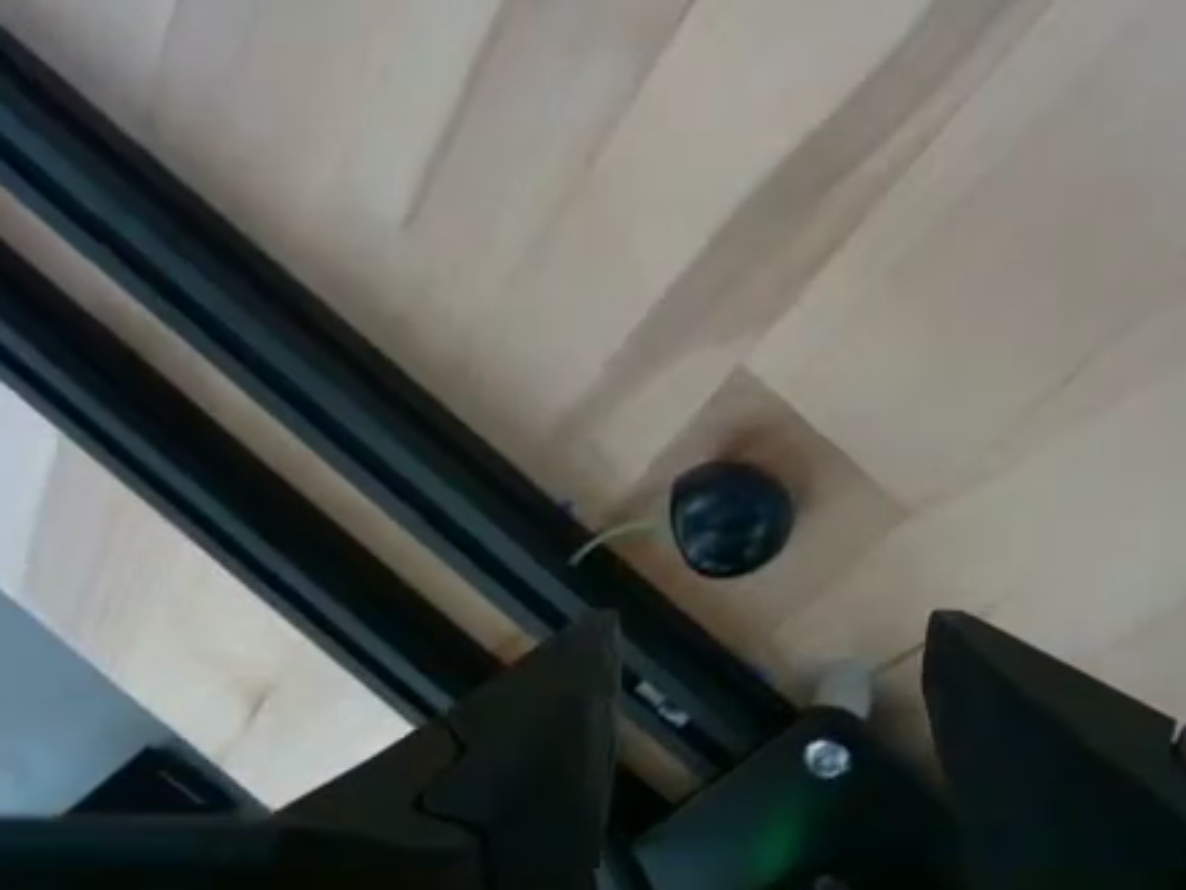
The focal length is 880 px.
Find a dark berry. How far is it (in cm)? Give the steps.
Pixel: (728, 516)
Edge pixels: (671, 519), (793, 519)
Span in the image = 793 - 671 = 122 px
True span ≈ 2.2 cm
Depth = focal length × true span / span in the image = 880 × 2.2 / 122 = 15.9 cm
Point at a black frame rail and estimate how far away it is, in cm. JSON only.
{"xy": [204, 465], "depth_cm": 19.0}
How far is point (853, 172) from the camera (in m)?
0.136
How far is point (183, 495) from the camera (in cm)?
19.0
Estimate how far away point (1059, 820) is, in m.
0.067
